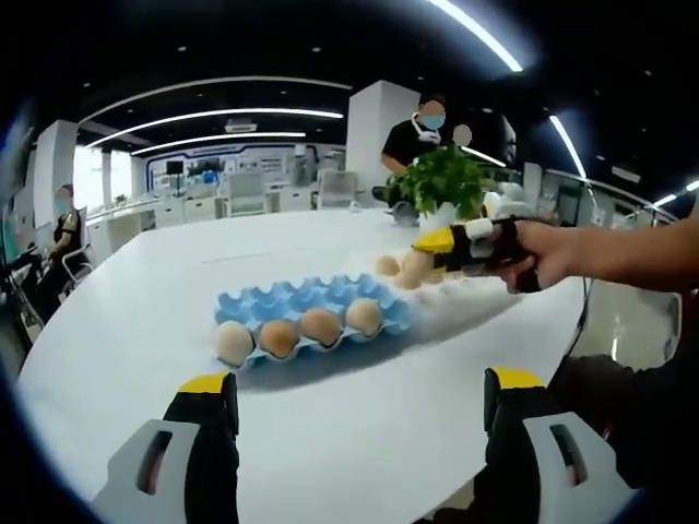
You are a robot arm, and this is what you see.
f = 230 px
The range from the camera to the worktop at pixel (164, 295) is 32 cm.
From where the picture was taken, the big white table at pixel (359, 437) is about 15 cm away.
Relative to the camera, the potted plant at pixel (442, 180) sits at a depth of 69 cm.
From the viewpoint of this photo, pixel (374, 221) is 100 cm away.
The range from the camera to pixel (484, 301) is 37 cm.
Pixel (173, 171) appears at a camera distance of 389 cm.
